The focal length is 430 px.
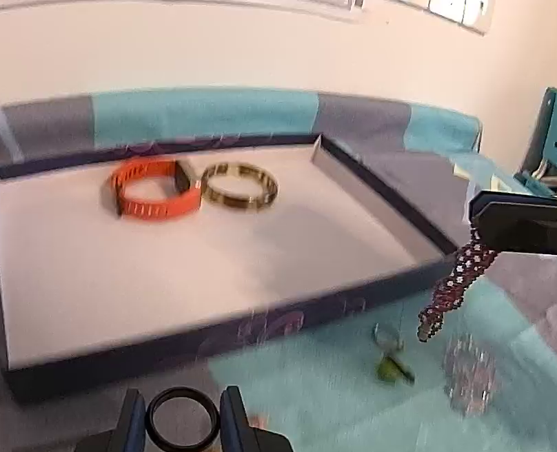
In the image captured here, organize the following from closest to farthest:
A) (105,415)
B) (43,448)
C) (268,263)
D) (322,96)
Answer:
(43,448) → (105,415) → (268,263) → (322,96)

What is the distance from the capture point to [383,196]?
1.157 feet

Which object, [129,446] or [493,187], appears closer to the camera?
[129,446]

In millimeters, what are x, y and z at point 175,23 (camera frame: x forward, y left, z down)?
(369, 87, -199)

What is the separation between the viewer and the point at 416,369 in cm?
23.1

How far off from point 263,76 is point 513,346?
1.173 ft

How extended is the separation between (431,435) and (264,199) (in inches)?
7.95

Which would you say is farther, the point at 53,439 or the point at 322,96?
the point at 322,96

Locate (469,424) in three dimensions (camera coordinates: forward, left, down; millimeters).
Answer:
(206, -115, 104)

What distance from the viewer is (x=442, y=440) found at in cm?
19.4

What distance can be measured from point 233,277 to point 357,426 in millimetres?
115

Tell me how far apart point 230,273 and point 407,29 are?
44.9 cm

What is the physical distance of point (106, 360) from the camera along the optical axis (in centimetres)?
16.0

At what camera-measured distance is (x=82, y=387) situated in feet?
0.532

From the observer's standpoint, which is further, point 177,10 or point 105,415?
point 177,10

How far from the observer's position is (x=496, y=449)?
195 mm

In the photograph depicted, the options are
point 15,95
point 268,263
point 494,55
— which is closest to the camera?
point 268,263

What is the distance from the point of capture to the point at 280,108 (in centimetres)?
46.1

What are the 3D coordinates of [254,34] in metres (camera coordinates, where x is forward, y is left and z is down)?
(0.419, 0.016, -0.203)

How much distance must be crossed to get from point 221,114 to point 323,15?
0.175m

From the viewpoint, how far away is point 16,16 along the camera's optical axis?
0.283m

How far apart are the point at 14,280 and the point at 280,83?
0.358 m

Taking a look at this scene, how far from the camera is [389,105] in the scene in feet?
1.814
